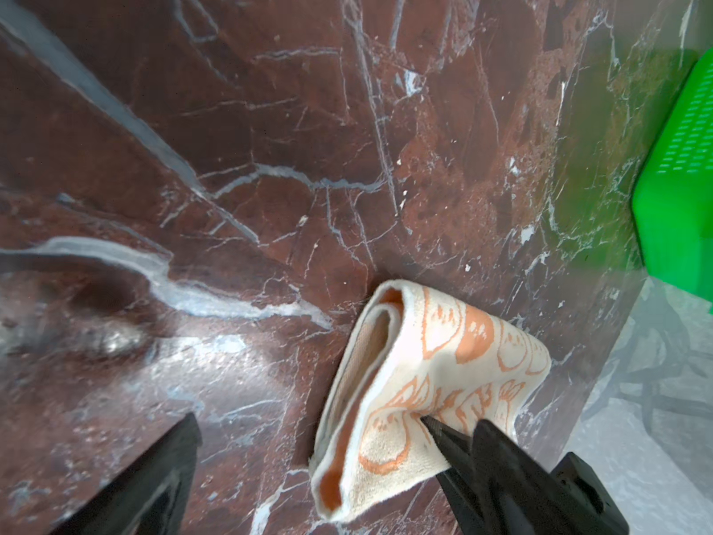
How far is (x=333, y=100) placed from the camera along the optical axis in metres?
0.120

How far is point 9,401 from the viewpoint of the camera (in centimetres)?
8.3

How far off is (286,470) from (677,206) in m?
0.474

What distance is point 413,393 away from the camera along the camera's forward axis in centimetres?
19.9

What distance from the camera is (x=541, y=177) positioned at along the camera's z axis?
246 mm

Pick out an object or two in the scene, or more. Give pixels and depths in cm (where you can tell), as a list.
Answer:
- towel (440, 371): 20.5 cm
- green basket (703, 195)

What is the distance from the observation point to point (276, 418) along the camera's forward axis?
0.151m

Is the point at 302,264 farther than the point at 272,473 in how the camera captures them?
No

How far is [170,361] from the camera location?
110 mm

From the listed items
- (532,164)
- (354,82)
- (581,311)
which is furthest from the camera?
(581,311)

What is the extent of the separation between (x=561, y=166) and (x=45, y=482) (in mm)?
353

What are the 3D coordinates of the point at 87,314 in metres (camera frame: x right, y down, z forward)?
(-0.086, 0.014, 0.089)

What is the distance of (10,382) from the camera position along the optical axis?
0.269 feet

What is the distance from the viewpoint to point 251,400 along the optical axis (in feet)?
0.451

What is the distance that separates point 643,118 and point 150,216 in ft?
1.546

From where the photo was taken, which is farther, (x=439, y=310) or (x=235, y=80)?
(x=439, y=310)

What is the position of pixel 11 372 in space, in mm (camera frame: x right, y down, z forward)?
(-103, 29, 81)

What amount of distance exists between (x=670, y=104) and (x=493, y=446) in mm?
505
